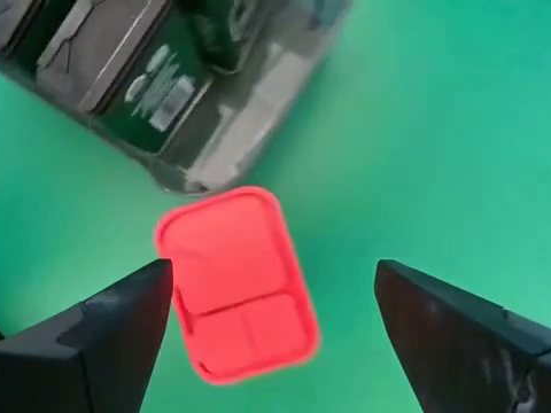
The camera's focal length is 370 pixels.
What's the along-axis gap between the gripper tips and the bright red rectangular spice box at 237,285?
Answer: Something like 0.025 m.
